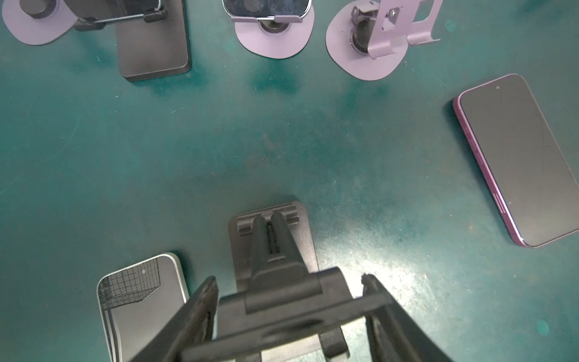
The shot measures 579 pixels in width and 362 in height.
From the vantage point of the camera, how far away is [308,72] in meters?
0.212

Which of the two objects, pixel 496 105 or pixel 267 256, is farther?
pixel 496 105

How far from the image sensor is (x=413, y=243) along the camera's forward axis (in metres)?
0.187

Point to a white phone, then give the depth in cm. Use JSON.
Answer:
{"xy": [141, 297], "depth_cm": 17.7}

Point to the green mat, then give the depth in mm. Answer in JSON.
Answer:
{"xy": [219, 141], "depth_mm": 202}

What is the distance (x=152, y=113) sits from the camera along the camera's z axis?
0.206m

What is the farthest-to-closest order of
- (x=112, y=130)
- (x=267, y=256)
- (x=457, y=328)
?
(x=112, y=130)
(x=457, y=328)
(x=267, y=256)

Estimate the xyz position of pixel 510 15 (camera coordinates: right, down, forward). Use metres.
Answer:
(0.245, -0.160, 0.220)

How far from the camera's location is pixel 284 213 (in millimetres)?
175

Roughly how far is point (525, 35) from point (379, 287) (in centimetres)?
31.4

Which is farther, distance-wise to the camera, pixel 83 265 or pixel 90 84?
pixel 90 84

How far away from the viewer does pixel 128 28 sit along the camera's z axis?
0.692 ft

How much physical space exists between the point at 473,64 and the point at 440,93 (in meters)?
0.049

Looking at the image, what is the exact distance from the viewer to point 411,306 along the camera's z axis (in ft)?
0.591

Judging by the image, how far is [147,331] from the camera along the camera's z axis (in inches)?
6.85

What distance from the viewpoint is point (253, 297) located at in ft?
0.241

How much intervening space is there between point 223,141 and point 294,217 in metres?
0.099

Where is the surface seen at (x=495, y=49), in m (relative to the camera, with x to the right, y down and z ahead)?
(0.222, -0.123, 0.215)

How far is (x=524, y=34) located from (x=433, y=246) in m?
0.237
